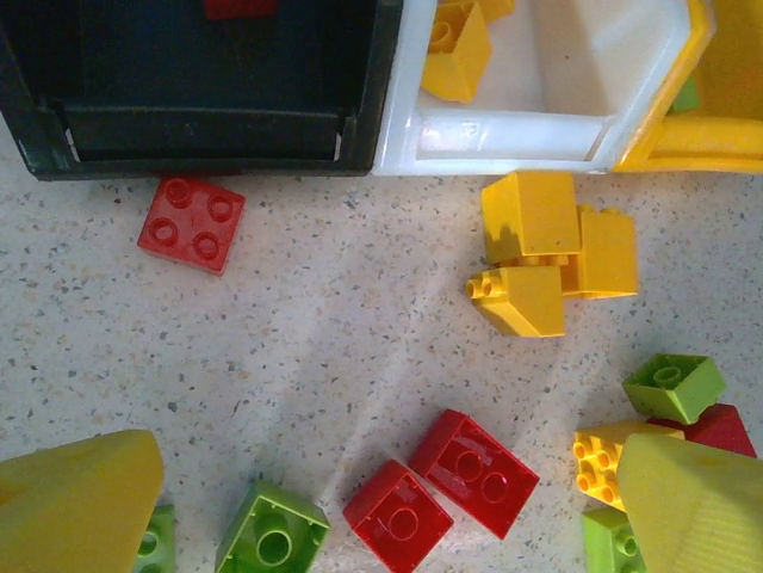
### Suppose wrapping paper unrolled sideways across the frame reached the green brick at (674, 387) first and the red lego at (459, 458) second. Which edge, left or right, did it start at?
Right

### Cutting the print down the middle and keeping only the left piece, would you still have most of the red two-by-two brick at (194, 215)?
Yes

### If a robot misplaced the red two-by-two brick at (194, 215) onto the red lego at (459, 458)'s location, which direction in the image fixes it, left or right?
Left

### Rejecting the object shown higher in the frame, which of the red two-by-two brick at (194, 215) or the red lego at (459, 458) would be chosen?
The red lego

